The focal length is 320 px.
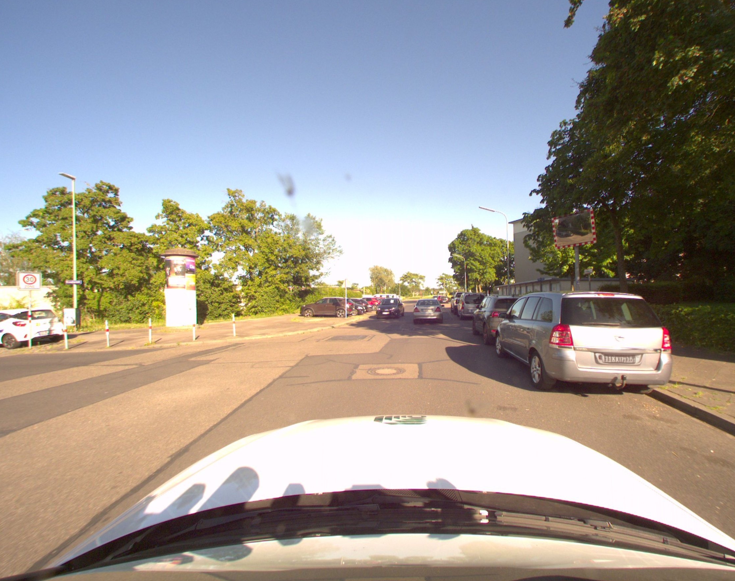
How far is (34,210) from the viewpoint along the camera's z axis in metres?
22.2

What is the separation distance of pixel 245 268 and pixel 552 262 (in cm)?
2271

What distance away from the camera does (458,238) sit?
60.5m

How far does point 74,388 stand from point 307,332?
9.49m

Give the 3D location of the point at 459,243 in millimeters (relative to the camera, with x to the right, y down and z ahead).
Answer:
(17627, -8828, 59519)

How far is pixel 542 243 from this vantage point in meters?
13.0

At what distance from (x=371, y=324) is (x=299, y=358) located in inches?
400

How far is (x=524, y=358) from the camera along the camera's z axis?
18.9 ft

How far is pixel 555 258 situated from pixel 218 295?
2344 cm

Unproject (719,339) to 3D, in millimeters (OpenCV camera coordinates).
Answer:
(8068, 1117, 6621)

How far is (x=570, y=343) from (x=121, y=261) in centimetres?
2495

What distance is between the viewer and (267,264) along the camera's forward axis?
27.3 metres

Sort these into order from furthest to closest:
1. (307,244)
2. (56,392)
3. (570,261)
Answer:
(307,244) > (570,261) > (56,392)

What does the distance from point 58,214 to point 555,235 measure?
26602 mm

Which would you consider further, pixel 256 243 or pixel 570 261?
pixel 256 243

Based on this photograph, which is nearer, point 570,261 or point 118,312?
point 570,261

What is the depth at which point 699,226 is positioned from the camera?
26839 millimetres

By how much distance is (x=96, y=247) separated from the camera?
68.6ft

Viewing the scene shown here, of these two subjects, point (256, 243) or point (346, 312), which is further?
point (256, 243)

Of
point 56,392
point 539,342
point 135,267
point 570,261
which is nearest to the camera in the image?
point 539,342

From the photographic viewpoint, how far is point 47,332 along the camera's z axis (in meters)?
14.5

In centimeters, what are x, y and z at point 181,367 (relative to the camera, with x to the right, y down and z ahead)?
(-450, 186, 829)

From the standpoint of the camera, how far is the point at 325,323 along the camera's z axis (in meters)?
19.3
